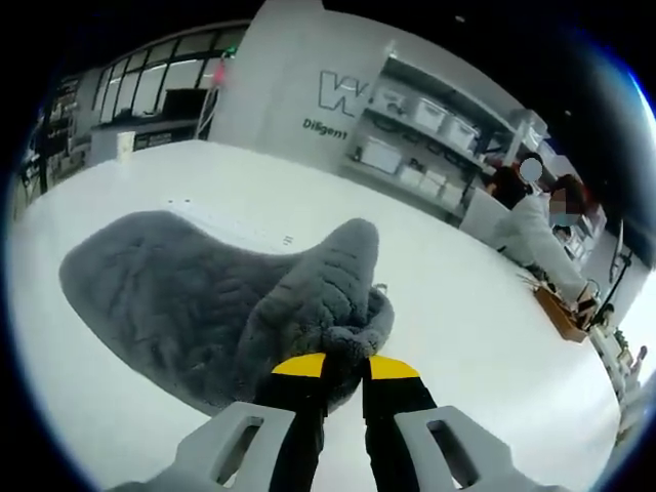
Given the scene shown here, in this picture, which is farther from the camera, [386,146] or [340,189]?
[386,146]

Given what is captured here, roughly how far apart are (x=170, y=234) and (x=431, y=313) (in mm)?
346

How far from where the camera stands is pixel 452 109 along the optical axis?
1.85 metres

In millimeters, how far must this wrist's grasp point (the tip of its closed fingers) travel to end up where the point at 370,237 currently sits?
83

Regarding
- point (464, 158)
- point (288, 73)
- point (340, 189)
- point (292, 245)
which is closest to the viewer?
point (292, 245)

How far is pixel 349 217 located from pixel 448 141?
5.565 ft

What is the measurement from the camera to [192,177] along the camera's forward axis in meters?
0.39

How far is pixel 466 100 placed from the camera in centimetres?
140.3

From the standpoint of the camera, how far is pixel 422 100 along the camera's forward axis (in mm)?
1373

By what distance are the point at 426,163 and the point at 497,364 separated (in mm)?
2513

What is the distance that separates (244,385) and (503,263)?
1027mm

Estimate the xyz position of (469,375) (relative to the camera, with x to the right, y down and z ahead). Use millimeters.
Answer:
(161, 150, 203)

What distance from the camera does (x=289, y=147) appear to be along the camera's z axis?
87.77 inches

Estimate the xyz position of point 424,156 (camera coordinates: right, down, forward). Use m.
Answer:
(0.992, -1.164, 2.218)

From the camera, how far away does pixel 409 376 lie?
0.260 ft

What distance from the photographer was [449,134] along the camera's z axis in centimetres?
152.6

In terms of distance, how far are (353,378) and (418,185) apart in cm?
227.6

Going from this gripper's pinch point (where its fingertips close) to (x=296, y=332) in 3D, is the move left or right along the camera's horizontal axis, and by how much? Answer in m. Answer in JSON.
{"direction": "left", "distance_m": 0.035}

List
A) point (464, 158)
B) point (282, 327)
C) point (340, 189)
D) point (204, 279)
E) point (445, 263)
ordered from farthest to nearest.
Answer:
point (464, 158) → point (340, 189) → point (445, 263) → point (204, 279) → point (282, 327)

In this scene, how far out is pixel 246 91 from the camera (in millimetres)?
1716

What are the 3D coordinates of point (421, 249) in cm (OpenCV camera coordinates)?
(19.1, -1.3, 48.3)

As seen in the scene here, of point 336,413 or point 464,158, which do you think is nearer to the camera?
point 336,413

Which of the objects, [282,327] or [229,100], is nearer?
[282,327]

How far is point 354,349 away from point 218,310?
0.353ft

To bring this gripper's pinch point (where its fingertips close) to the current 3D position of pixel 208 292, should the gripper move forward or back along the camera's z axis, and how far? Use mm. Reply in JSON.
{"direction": "forward", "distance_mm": 20}

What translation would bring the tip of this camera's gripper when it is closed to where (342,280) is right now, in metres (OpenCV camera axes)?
(-0.010, -0.040, 0.006)

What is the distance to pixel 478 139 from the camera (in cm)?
200.3
